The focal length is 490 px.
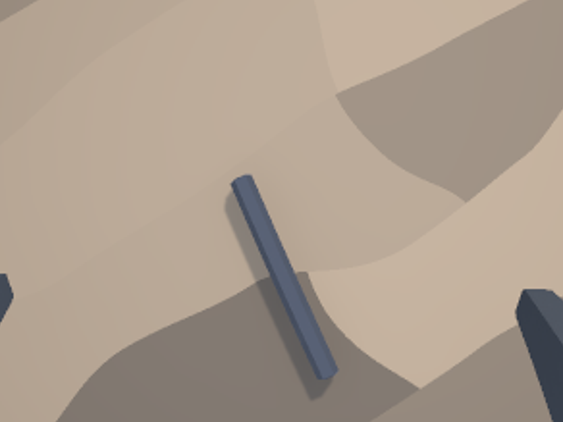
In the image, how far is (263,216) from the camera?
12.4cm

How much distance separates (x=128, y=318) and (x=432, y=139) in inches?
3.81

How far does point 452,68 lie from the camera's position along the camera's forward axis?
0.132 m

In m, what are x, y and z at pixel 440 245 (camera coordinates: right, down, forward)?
(0.043, 0.009, 0.127)

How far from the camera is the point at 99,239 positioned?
13.0cm

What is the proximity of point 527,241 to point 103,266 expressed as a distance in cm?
11.9

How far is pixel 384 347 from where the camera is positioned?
0.125 metres

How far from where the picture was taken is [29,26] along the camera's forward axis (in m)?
0.138

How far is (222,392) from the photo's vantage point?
0.125 m

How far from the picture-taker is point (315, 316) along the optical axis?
12.6 cm

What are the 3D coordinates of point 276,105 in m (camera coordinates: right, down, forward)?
(-0.001, -0.029, 0.132)

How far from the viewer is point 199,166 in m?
0.131

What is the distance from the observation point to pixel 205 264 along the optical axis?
0.128 metres

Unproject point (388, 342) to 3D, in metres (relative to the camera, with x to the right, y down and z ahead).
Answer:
(0.028, 0.035, 0.125)
